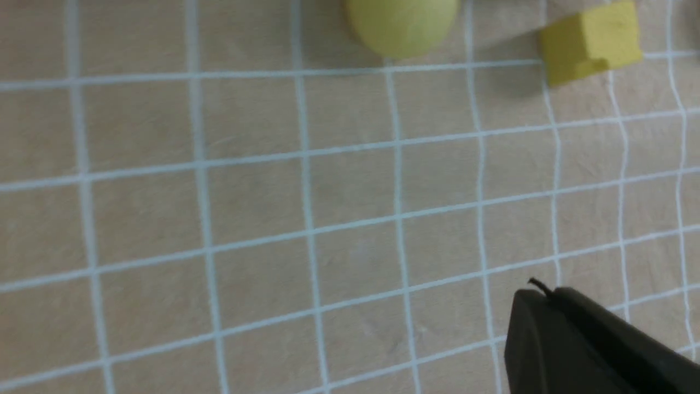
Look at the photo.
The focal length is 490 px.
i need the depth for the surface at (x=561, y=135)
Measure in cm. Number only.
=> 29.5
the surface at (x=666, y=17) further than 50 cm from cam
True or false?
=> false
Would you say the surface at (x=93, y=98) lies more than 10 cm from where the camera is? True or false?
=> true
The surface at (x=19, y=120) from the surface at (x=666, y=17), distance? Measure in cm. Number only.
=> 37.5
